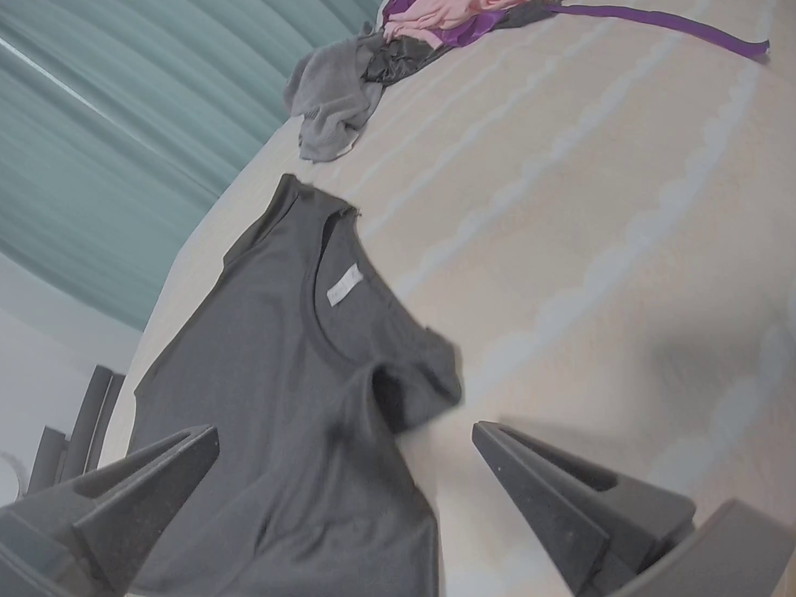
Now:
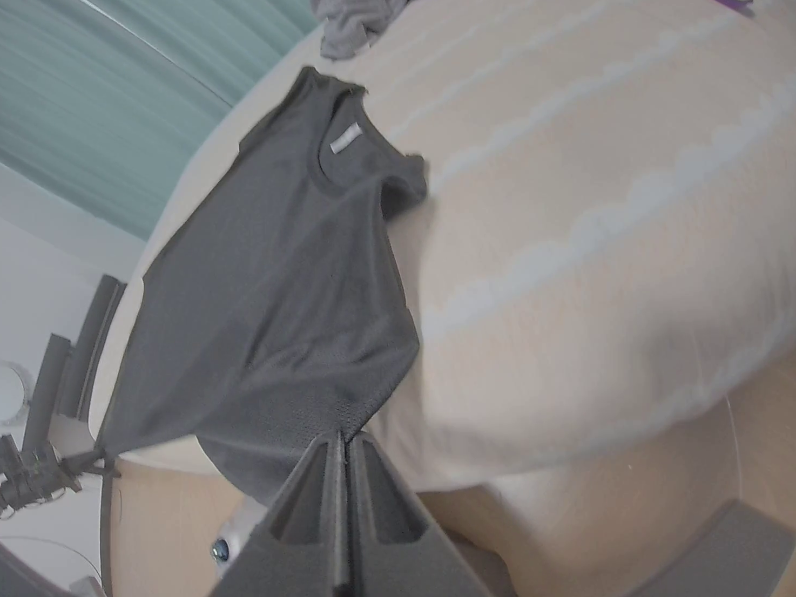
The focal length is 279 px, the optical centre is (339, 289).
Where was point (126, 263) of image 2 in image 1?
[120, 355]
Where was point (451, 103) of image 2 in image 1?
[474, 251]
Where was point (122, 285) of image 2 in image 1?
[118, 376]
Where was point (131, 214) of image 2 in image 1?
[123, 303]
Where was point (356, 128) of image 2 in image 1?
[354, 271]
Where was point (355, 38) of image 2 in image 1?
[336, 140]
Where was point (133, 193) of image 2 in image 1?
[124, 283]
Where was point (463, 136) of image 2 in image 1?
[501, 312]
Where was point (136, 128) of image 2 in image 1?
[124, 219]
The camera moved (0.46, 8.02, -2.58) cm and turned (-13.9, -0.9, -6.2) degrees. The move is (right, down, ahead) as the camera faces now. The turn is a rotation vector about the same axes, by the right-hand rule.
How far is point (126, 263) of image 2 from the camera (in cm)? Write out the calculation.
Same point in image 1: (120, 355)
Lens distortion: too large to triangulate
Depth ≈ 215.1 cm
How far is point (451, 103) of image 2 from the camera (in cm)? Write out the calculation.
Same point in image 1: (474, 251)
Lens distortion: too large to triangulate
Depth ≈ 16.3 cm
